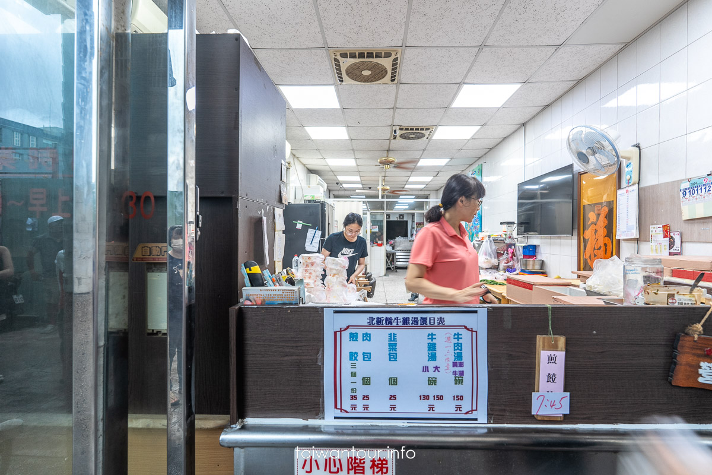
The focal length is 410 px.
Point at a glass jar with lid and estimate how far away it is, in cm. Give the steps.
Location: (640, 277)
Edge pixels: (625, 304), (651, 257)
Size in pixels = √((651 − 625)² + (304 − 257)²) = 54 px
Real size ≈ 22.1 cm
Distance from the camera = focal length × real size ÷ size in pixels = 410 × 22.1 ÷ 54 = 167.8 cm
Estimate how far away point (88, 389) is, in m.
1.313
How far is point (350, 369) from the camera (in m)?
1.461
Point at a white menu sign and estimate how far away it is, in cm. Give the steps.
Location: (405, 364)
Edge pixels: (324, 361), (486, 365)
Size in pixels = √((486 − 324)² + (365 − 361)²) = 162 px
Real size ≈ 57.6 cm
Distance from the camera = focal length × real size ÷ size in pixels = 410 × 57.6 ÷ 162 = 145.8 cm
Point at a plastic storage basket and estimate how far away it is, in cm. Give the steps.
Location: (272, 294)
Edge pixels: (242, 293), (298, 295)
Size in pixels = √((298 − 242)² + (295 − 293)²) = 56 px
Real size ≈ 20.6 cm
Distance from the camera = focal length × real size ÷ size in pixels = 410 × 20.6 ÷ 56 = 150.8 cm
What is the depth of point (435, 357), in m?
1.450
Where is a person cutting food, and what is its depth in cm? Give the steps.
Location: (449, 247)
Edge pixels: (441, 302), (459, 174)
Size in pixels = √((459 − 441)² + (302 − 174)²) = 129 px
Real size ≈ 75.0 cm
Distance from the camera = focal length × real size ÷ size in pixels = 410 × 75.0 ÷ 129 = 238.4 cm
